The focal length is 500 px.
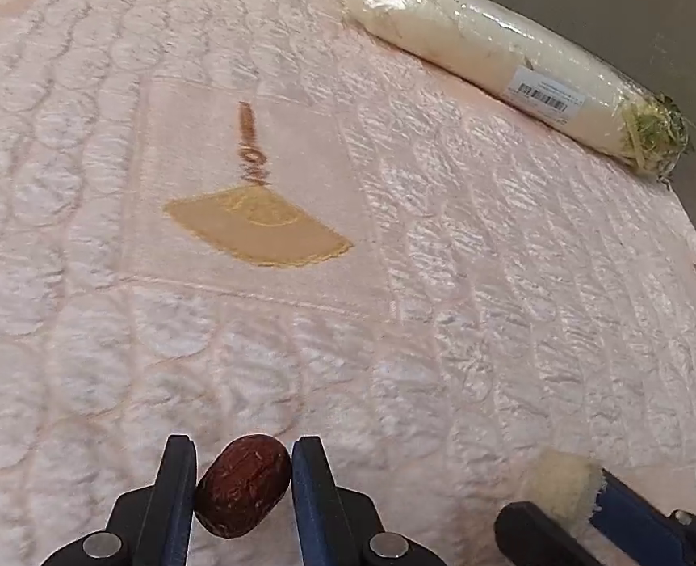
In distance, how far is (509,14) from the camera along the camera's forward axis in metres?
0.316

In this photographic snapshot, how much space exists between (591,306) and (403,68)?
0.642 feet

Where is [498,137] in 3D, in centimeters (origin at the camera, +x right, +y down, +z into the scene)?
(10.5, -9.9, 32.0)

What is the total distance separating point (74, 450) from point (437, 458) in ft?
0.395

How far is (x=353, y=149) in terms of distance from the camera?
250 millimetres

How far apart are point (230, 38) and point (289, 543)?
10.94 inches

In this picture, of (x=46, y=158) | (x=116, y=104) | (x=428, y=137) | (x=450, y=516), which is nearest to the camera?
(x=450, y=516)

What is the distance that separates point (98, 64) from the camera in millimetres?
224

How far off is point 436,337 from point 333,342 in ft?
0.151

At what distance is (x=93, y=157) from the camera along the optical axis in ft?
0.612

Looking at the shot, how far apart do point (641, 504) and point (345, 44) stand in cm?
31.7

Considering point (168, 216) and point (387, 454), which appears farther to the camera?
point (168, 216)

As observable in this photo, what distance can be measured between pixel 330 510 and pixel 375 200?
166 mm

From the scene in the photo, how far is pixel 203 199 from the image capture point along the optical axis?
19.4 centimetres

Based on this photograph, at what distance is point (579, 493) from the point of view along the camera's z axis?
0.129 m

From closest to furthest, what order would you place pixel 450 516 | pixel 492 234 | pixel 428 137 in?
pixel 450 516 → pixel 492 234 → pixel 428 137

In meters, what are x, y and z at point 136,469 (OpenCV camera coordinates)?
(-0.060, 0.053, 0.126)

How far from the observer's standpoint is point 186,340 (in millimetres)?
156

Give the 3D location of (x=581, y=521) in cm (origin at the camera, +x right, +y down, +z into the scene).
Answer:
(7.9, 7.1, 13.4)

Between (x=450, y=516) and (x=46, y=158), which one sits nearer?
(x=450, y=516)

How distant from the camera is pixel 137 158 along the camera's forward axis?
195 mm

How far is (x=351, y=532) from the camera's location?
0.267 ft

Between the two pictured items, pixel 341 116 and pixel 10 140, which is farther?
pixel 341 116
